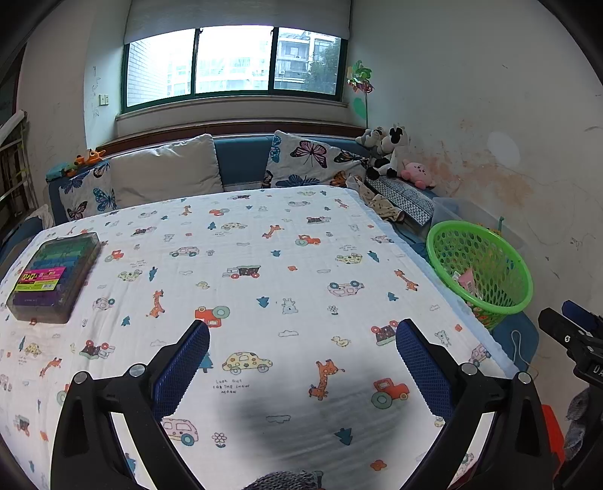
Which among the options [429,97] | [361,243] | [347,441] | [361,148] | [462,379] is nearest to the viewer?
[462,379]

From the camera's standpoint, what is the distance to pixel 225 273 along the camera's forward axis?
0.329 meters

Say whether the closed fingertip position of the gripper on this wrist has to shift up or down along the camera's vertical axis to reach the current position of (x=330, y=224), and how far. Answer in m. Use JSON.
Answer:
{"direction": "up", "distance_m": 0.100}

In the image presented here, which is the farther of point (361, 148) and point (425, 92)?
point (361, 148)

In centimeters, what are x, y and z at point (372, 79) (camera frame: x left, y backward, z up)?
(-56.1, -136.1, 138.4)

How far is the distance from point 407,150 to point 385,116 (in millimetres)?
388

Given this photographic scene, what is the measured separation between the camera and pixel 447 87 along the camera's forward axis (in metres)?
0.825

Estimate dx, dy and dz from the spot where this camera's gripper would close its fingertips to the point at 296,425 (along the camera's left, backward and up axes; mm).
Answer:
(4, -40, -119)

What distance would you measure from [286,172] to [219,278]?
3.219 feet

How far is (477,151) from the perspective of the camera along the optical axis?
2.664 feet

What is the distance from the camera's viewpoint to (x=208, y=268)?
334 millimetres

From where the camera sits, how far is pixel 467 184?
0.926 m

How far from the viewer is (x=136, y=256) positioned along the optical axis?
1.114 ft

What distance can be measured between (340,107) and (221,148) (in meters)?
1.321

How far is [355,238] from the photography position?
1.426 ft

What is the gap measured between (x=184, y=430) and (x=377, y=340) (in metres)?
0.233

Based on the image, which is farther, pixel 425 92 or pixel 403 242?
pixel 425 92

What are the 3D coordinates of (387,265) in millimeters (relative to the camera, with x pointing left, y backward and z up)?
(-147, -374, -15)

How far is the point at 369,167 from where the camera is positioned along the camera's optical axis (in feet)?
4.350

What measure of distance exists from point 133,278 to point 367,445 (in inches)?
15.10

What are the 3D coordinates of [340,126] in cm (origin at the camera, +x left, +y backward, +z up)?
(-29.7, -153.9, 98.6)

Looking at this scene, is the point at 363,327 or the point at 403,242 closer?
the point at 363,327

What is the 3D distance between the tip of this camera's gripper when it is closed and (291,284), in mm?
192

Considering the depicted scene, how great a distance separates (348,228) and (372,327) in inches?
9.64

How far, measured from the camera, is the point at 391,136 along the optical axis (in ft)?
3.923

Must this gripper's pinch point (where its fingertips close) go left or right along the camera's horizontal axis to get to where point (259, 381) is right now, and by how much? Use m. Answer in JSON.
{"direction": "left", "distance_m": 0.041}

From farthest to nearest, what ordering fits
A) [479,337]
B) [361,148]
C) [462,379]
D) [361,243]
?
[361,148] > [361,243] > [479,337] > [462,379]
